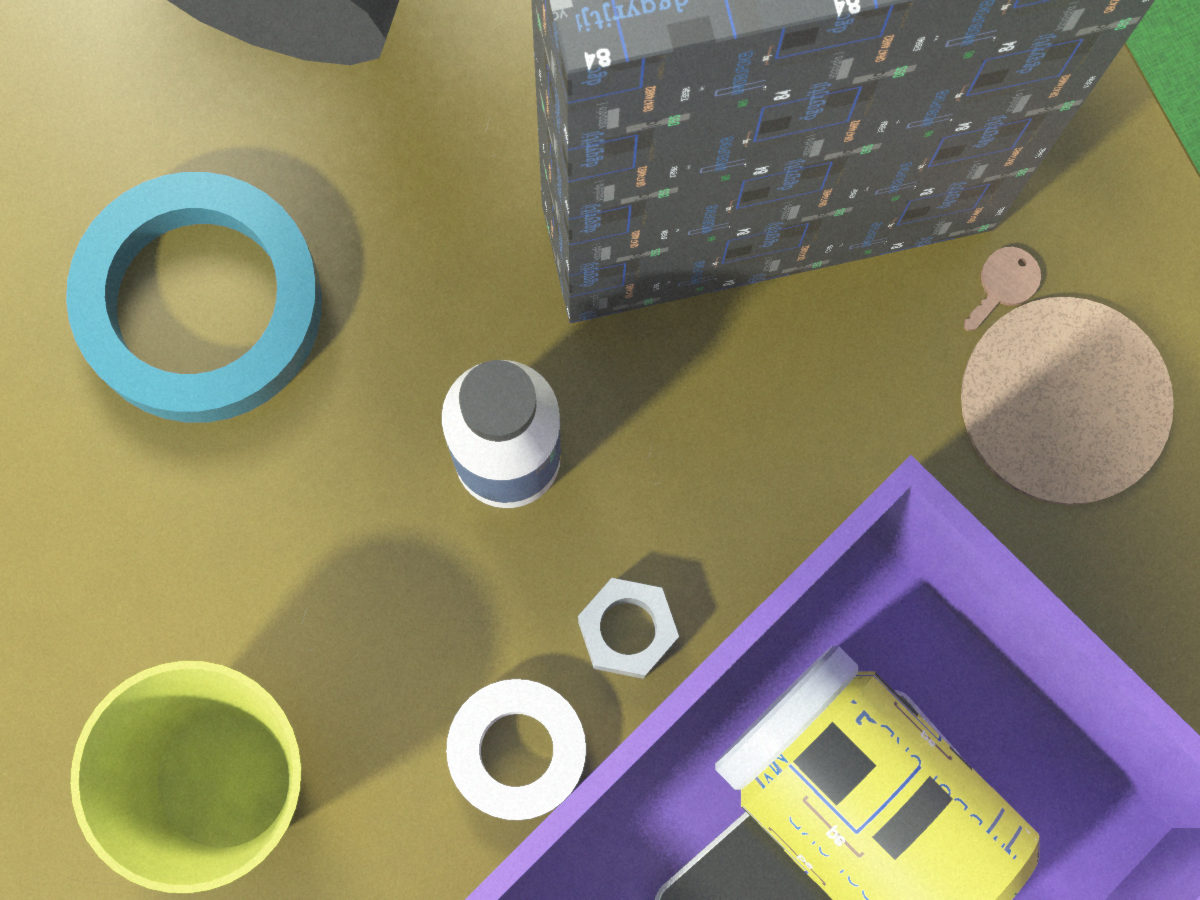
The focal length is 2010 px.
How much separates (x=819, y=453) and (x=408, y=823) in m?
0.244

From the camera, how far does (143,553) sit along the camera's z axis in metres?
0.888

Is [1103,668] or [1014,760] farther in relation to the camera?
[1014,760]

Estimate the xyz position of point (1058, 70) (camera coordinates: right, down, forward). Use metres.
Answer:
(0.163, -0.135, 0.713)

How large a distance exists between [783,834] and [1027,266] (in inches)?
11.29

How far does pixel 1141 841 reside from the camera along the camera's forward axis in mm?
867

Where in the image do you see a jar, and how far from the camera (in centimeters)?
(875,794), 79.1 centimeters

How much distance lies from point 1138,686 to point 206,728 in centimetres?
39.2

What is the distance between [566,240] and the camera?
2.609ft

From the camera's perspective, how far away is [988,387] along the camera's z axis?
903 mm

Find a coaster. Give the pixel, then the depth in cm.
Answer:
(1067, 400), 90.2 cm

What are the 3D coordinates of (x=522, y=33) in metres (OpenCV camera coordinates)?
(-0.036, -0.194, 0.936)

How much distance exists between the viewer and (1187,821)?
838 millimetres

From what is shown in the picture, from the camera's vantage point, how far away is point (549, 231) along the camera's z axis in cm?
90.5

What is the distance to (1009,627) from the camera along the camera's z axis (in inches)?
32.48

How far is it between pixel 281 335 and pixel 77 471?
0.111 meters

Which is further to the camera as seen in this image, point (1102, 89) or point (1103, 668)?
point (1102, 89)

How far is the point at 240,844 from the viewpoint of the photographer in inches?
33.91

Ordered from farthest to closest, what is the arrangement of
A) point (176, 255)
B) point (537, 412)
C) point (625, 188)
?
1. point (176, 255)
2. point (537, 412)
3. point (625, 188)
